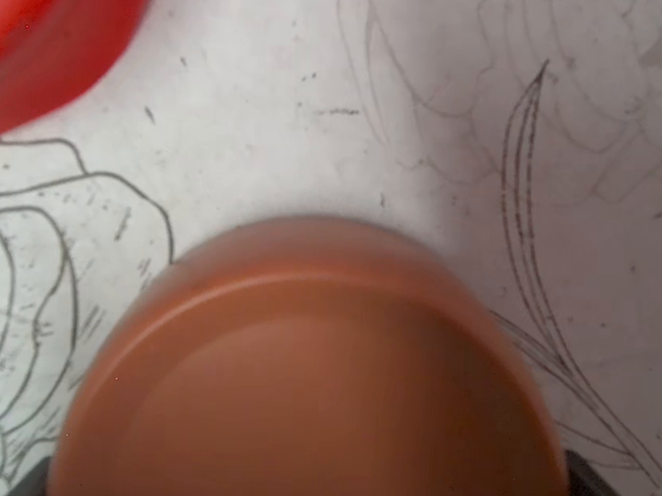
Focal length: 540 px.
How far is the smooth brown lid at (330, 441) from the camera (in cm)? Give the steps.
Physical size ≈ 7.7 cm
Endpoints: (59, 441), (558, 441)
Size in pixels = 558 − 59 = 499 px
Depth = focal length × physical size ÷ size in pixels = 540 × 7.7 ÷ 499 = 8.3 cm
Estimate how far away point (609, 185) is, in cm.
10.8
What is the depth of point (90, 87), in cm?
9.4
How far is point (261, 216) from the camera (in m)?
0.100
